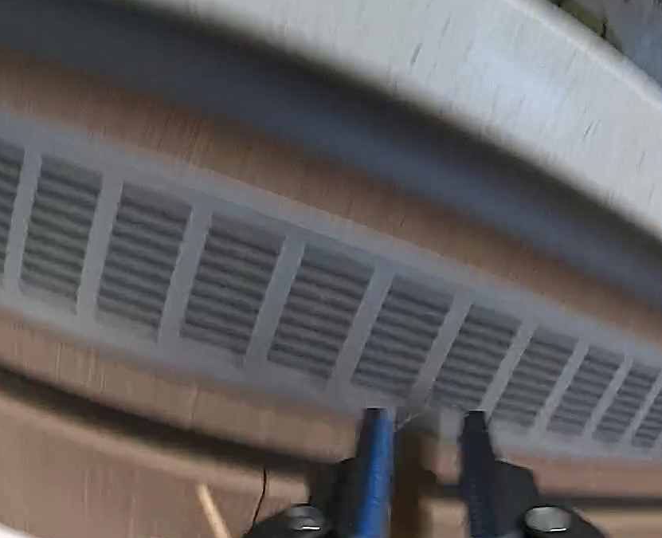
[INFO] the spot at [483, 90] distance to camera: 14.9 cm.
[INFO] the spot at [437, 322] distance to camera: 19.9 cm.
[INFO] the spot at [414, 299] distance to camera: 19.5 cm.
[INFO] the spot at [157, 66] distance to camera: 15.7 cm.
